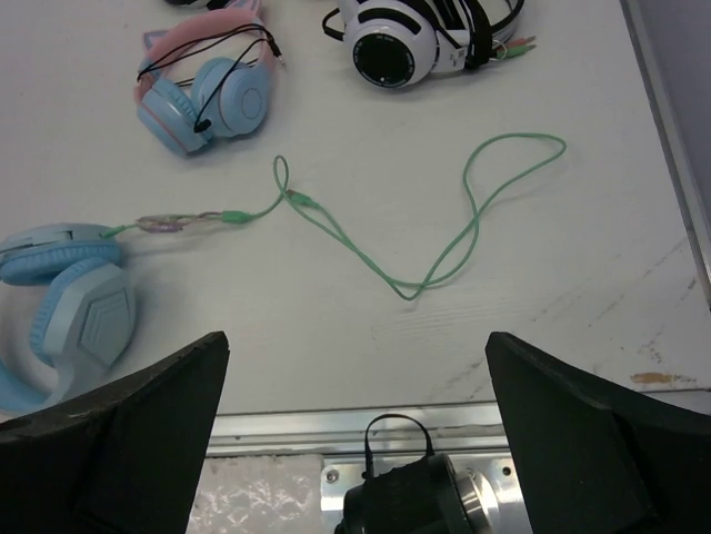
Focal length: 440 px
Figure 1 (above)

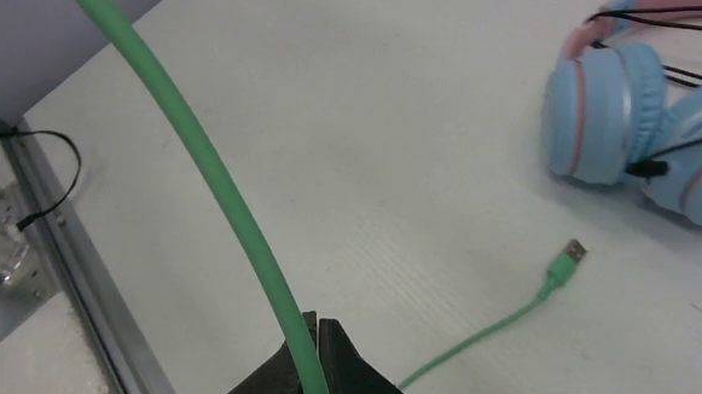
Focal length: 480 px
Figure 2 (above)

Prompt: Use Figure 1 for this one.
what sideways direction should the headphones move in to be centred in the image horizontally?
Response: right

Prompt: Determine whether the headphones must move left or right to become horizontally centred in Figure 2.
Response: left

